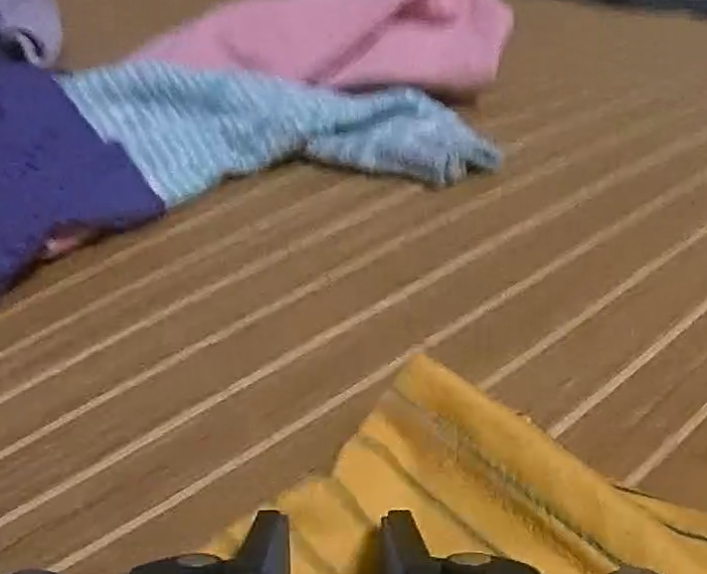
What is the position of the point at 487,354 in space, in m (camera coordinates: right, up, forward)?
(0.044, -0.022, 0.244)

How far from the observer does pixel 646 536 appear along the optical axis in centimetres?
14.7

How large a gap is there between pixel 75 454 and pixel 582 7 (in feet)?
1.964

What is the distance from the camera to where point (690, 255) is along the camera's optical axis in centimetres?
28.4

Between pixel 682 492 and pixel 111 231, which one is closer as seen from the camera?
pixel 682 492

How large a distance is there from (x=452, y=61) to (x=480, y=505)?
0.974 ft

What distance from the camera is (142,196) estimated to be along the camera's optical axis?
13.58 inches

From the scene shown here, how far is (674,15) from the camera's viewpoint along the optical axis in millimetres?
627

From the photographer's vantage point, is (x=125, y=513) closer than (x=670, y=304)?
Yes

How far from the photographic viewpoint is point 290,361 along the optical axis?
25.1cm

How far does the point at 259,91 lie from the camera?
1.255 feet

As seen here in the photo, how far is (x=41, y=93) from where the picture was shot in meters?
0.394

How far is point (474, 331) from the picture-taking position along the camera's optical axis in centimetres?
25.4

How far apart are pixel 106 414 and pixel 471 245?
0.510 feet

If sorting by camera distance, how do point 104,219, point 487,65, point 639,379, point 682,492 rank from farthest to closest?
1. point 487,65
2. point 104,219
3. point 639,379
4. point 682,492

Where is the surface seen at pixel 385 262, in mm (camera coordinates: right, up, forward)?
(13, 10, 294)

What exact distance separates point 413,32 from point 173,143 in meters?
0.156

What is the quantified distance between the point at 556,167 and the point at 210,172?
170 millimetres

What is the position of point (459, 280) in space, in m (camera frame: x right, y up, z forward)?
(0.040, 0.003, 0.279)

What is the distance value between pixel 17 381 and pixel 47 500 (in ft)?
0.214

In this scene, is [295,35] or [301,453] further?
[295,35]

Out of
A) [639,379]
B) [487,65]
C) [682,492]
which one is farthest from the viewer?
[487,65]

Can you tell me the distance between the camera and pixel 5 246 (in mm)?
310
